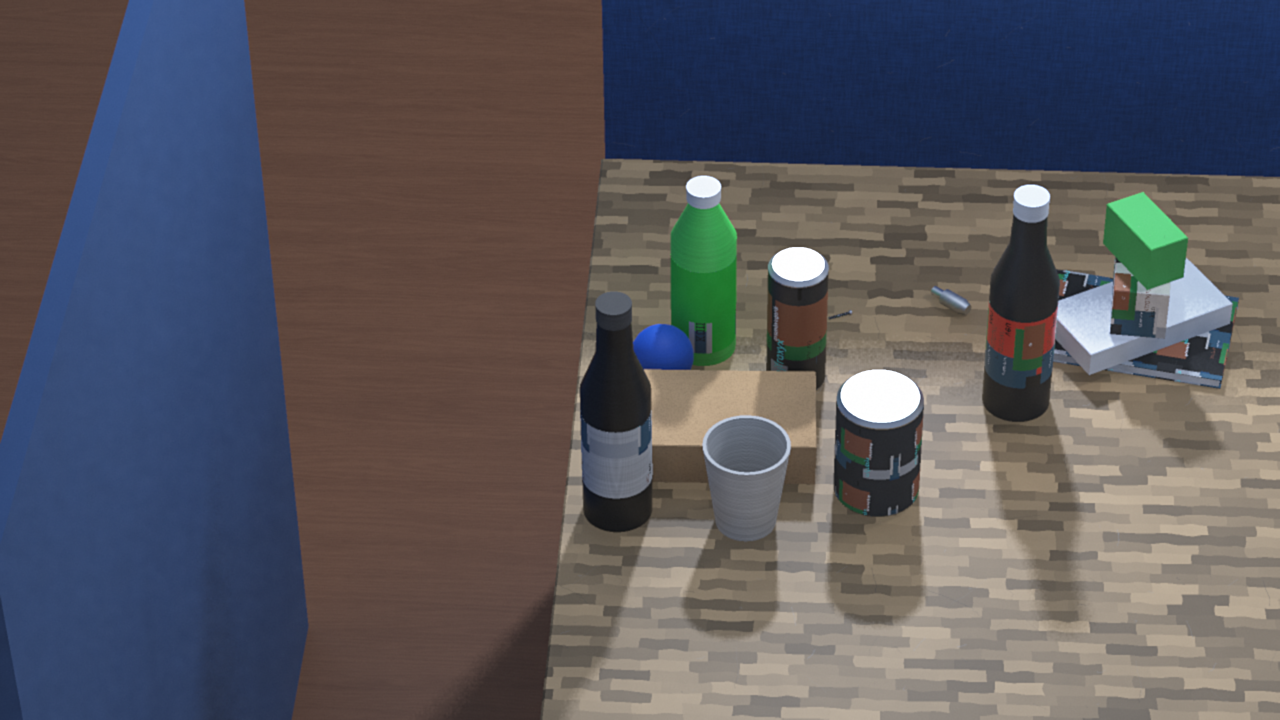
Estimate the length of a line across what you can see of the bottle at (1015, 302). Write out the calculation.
Real size ≈ 5.8 cm
Opposite edges: (989, 300), (1057, 306)
Size in the image = sqrt((1057 - 989)^2 + (306 - 300)^2) = 68 px
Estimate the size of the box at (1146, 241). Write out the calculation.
Real size ≈ 9.1 cm
Opposite edges: (1110, 203), (1180, 278)
Size in the image = sqrt((1180 - 1110)^2 + (278 - 203)^2) = 103 px
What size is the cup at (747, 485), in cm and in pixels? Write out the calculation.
Real size ≈ 10.6 cm
Opposite edges: (747, 415), (747, 540)
Size in the image = 540 - 415 = 125 px
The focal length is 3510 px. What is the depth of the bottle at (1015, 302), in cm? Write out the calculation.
Depth = focal length * real size / size in the image = 3510 * 5.8 / 68 = 299.4 cm
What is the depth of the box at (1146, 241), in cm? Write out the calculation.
Depth = focal length * real size / size in the image = 3510 * 9.1 / 103 = 310.1 cm
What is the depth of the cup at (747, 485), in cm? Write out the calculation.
Depth = focal length * real size / size in the image = 3510 * 10.6 / 125 = 297.6 cm
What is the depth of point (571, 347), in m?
4.21
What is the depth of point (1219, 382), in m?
3.14
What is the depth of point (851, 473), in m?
2.99
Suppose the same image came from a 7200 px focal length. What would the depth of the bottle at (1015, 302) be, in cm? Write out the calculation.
Depth = focal length * real size / size in the image = 7200 * 5.8 / 68 = 614.1 cm
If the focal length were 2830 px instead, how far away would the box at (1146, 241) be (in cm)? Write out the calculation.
Depth = focal length * real size / size in the image = 2830 * 9.1 / 103 = 250.0 cm
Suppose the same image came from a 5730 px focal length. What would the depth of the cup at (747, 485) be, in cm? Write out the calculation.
Depth = focal length * real size / size in the image = 5730 * 10.6 / 125 = 485.9 cm
